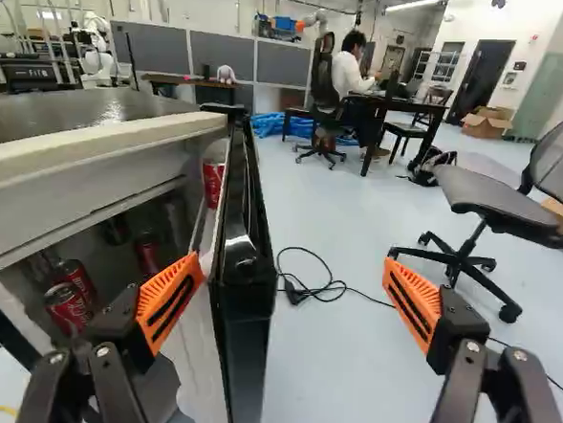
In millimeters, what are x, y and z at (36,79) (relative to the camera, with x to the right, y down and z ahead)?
(-4489, -2414, 4231)

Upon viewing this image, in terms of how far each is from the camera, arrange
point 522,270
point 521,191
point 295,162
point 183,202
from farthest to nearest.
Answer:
1. point 295,162
2. point 522,270
3. point 521,191
4. point 183,202

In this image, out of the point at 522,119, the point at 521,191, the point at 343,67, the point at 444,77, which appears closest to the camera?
the point at 521,191

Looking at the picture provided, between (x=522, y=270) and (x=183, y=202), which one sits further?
(x=522, y=270)

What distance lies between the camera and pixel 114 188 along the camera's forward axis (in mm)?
413

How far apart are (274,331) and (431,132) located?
8.774ft

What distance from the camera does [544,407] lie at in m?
0.071

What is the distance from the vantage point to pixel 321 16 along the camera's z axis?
330.9 centimetres

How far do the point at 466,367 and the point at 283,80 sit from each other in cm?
410.0

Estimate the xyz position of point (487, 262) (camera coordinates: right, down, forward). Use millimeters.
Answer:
(1205, 300, 1255)

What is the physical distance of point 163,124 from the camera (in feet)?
1.190

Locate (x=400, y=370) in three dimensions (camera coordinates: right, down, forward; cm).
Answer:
(44.8, 60.1, 82.2)

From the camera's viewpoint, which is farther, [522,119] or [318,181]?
[522,119]

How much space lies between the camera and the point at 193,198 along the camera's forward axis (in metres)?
0.660

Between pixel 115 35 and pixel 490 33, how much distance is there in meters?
7.430

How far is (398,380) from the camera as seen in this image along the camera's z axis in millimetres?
793

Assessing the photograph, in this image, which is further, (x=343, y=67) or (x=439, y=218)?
(x=343, y=67)

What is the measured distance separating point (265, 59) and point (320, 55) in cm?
155.9

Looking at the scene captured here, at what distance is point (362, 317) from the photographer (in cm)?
100.2

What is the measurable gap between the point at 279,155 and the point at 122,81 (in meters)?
1.978

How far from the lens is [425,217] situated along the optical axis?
1.821 metres

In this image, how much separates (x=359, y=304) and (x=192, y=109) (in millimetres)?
1035

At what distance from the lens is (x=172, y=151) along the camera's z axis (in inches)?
19.46
